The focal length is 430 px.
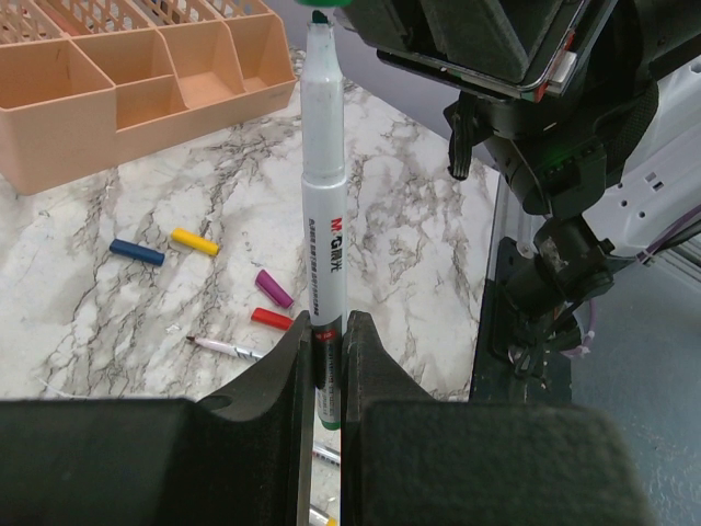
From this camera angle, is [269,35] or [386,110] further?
[386,110]

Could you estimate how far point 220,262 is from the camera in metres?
0.40

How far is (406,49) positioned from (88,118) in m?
0.32

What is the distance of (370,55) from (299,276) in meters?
0.42

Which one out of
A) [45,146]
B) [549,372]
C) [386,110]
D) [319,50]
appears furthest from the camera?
[386,110]

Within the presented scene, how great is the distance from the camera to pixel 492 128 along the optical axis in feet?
0.78

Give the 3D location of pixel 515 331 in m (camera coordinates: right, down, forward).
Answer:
(0.184, 0.072, 0.491)

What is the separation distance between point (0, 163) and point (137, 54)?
156 millimetres

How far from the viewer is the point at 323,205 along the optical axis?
0.09m

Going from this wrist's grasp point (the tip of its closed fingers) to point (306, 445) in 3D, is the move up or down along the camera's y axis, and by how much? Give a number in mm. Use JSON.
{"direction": "down", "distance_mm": 18}

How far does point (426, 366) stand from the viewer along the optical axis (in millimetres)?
428

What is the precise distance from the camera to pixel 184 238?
0.38 m

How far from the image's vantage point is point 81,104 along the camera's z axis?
328 mm

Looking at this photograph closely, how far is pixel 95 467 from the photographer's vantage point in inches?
1.25

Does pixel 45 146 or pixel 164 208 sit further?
pixel 164 208

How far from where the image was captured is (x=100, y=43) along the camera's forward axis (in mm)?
369

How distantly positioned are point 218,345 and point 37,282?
0.14 m

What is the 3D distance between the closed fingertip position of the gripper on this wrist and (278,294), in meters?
0.25

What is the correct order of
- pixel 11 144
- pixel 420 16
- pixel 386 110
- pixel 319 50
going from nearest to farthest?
pixel 319 50 → pixel 420 16 → pixel 11 144 → pixel 386 110

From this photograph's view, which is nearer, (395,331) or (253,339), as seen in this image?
(253,339)

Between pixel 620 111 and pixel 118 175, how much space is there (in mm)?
403

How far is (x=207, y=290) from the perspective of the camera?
0.37 m

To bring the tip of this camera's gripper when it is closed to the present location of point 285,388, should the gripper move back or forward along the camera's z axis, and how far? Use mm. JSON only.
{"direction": "back", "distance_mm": 66}

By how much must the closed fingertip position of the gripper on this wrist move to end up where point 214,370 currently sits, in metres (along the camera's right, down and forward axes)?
(-0.104, 0.062, 0.190)

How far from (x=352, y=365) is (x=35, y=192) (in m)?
0.38

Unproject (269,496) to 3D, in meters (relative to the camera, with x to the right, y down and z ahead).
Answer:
(-0.012, 0.033, 0.062)

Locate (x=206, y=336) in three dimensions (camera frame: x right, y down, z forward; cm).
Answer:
(-12.2, 5.6, 35.1)
